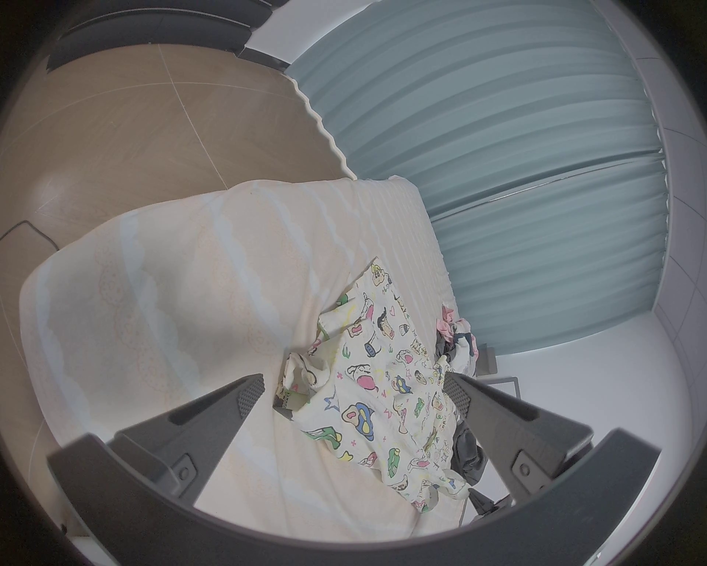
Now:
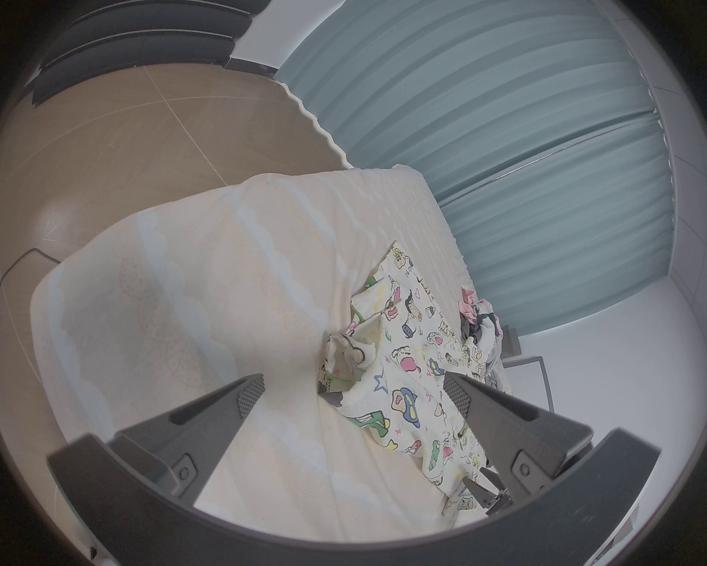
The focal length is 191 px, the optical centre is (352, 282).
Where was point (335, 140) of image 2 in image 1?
[337, 144]
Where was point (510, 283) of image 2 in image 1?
[492, 304]
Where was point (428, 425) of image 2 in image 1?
[386, 438]
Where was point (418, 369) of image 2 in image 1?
[376, 389]
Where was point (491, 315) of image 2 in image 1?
[467, 335]
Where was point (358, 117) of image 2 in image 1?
[362, 124]
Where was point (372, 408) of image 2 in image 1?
[323, 424]
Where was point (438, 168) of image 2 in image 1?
[435, 183]
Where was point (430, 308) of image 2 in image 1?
[404, 326]
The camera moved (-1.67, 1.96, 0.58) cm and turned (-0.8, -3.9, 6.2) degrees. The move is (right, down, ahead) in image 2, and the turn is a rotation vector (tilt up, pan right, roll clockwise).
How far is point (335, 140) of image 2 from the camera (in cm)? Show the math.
In image 1: (337, 144)
Lens distortion: too large to triangulate
Estimated depth ≈ 125.7 cm
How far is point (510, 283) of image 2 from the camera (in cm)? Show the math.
In image 1: (492, 304)
Lens distortion: too large to triangulate
Estimated depth ≈ 137.4 cm
